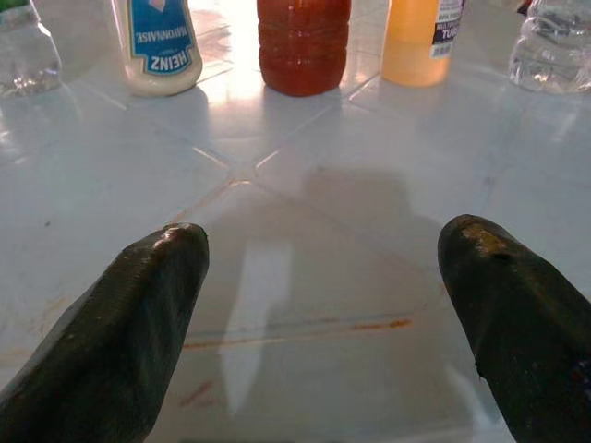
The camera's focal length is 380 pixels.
How much more depth does pixel (31, 32) have than pixel (259, 153)? Tell me briefly.
Answer: Close to 2.0 in.
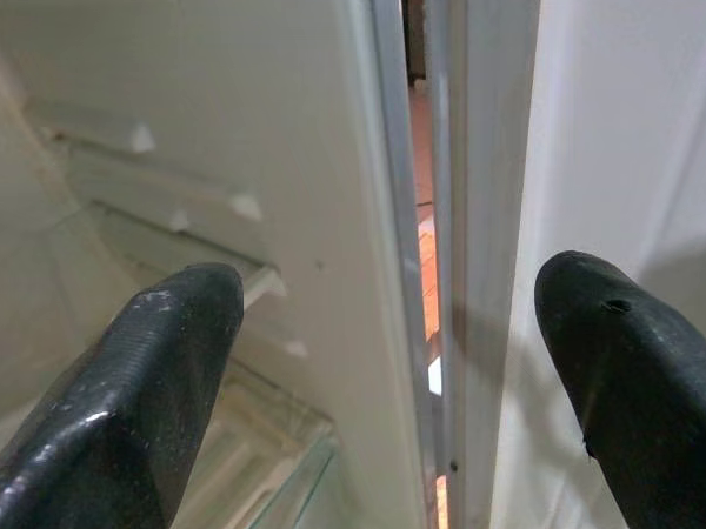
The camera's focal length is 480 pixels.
How much more depth does pixel (426, 356) have than pixel (151, 466)? Tell me briefly.
Answer: Close to 8.9 in.
